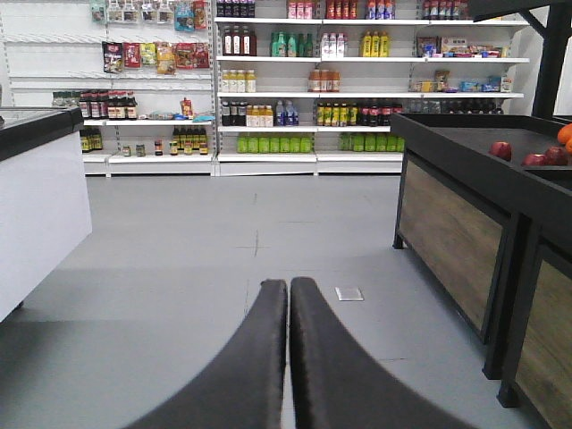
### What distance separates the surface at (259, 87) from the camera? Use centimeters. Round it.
405

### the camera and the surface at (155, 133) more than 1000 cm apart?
No.

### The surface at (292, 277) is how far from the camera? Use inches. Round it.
84

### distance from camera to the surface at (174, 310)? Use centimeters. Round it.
187

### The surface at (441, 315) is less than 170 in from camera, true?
Yes.

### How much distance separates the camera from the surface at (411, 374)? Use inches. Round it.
59

